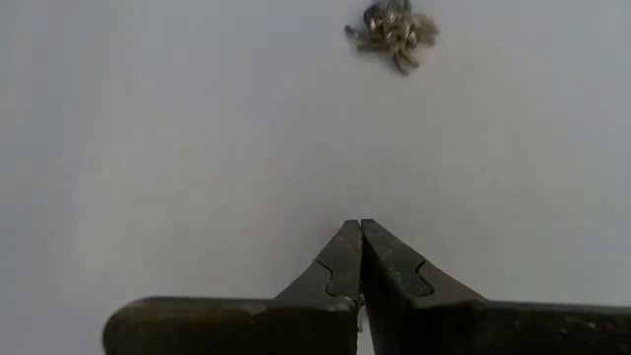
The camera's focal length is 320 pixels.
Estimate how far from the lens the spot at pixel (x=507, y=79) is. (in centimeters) Close to 11.9 centimeters.
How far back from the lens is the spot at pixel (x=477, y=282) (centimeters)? Somewhere near 11.3 centimeters.
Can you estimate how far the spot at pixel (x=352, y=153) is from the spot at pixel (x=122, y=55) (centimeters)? That's roughly 9.2 centimeters.
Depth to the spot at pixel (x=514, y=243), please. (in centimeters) It's about 11.4 centimeters away.
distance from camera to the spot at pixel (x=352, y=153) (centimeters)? Around 11.6 centimeters.
